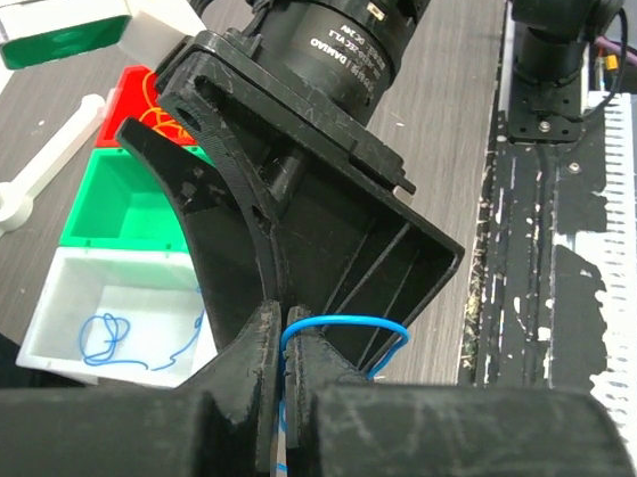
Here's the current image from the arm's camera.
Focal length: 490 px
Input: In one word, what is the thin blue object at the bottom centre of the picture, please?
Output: Cable
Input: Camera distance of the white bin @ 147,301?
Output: 0.519 m
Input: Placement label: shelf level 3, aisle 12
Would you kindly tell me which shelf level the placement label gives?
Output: The label gives shelf level 3.
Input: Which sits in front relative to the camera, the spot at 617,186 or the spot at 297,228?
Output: the spot at 297,228
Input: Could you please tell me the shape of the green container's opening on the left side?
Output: Roughly rectangular
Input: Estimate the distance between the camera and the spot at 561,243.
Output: 0.477 m
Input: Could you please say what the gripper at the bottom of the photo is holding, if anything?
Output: The gripper is holding a thin, bright blue strand between its black fingers.
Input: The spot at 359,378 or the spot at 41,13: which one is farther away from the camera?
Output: the spot at 41,13
